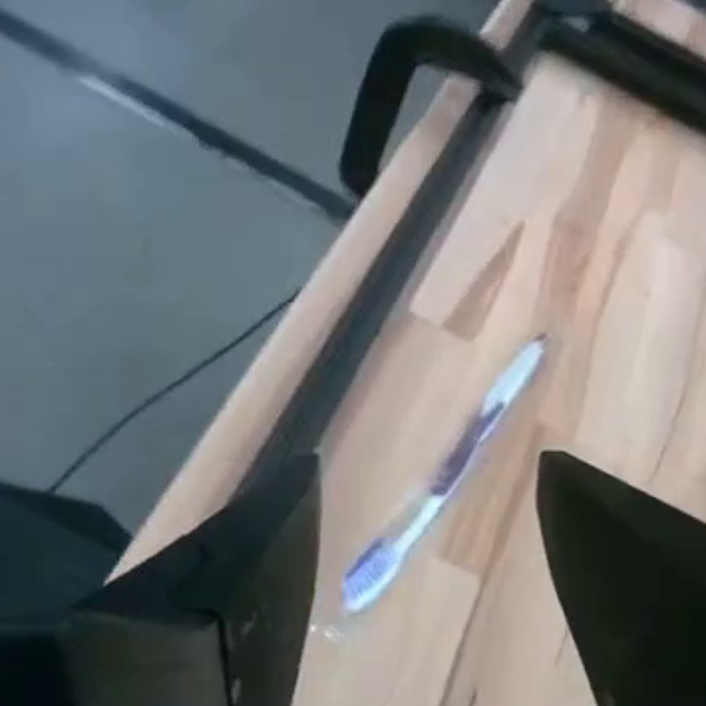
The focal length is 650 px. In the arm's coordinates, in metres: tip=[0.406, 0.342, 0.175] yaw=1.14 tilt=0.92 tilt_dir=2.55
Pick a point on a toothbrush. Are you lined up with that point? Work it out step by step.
Toothbrush: pixel (376, 567)
Where the gripper would land, going straight down: (315, 642)
Offset right in the picture ≈ 0.024 m
Offset up in the picture ≈ 0.030 m
Picture right, in the arm's axes = (cos(yaw), sin(yaw)) = (cos(1.14), sin(1.14)) = (0.418, 0.909)
Picture up, in the arm's axes = (-sin(yaw), cos(yaw)) = (-0.909, 0.418)
Move = offset right × picture right + offset up × picture up = 0.024 × (0.418, 0.909) + 0.030 × (-0.909, 0.418) = (-0.017, 0.034) m
New position = tip + move = (0.406, 0.342) + (-0.017, 0.034) = (0.389, 0.376) m
Length of the move = √((-0.017)² + 0.034²) = 0.038 m
Lined up (within 0.02 m)? 0.038 ≥ 0.02, so no
